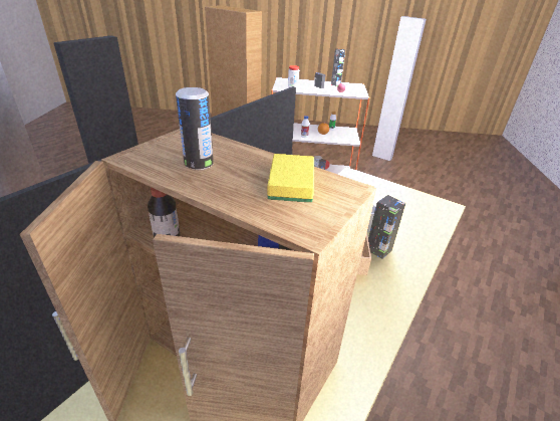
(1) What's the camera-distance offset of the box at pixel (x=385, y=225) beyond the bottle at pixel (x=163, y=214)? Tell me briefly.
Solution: Roughly 0.498m.
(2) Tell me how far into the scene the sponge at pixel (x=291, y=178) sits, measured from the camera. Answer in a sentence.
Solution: It's 0.592m away.
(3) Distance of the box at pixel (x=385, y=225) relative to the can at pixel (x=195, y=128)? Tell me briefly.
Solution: About 0.798m, straight-line.
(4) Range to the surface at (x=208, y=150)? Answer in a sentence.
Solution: It's roughly 0.647m from the lens.
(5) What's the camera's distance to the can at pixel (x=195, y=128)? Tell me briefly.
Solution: 0.613m.
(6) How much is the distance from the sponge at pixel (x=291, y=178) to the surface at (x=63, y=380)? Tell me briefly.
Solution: Close to 1.177m.
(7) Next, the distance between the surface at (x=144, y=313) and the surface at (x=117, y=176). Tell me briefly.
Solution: Estimated: 0.387m.
